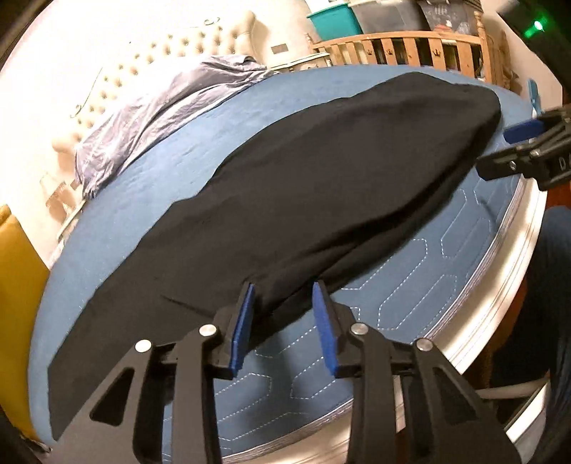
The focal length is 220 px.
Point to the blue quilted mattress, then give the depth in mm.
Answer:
[410,285], 131 mm

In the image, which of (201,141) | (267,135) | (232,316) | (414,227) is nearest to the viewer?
(232,316)

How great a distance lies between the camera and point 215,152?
43.6cm

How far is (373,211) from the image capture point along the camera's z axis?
0.166 metres

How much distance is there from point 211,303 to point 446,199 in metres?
0.224

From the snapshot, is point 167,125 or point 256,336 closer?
point 256,336

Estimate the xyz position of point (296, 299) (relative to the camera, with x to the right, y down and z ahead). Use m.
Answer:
(0.008, 0.043, 0.154)

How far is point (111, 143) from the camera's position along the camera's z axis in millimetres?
1104

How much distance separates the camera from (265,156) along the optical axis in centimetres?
28.9

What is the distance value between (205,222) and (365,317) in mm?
195

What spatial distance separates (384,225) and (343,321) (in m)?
0.106

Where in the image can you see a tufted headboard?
(140, 64)

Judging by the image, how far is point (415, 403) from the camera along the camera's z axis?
0.148ft

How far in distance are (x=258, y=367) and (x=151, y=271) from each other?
0.179m

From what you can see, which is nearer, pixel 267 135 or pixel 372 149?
pixel 372 149

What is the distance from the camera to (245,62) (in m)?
1.425

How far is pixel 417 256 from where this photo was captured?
5.56 inches

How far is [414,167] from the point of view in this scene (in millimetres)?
177

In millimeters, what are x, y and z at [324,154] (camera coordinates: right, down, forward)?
(46, -98, 239)
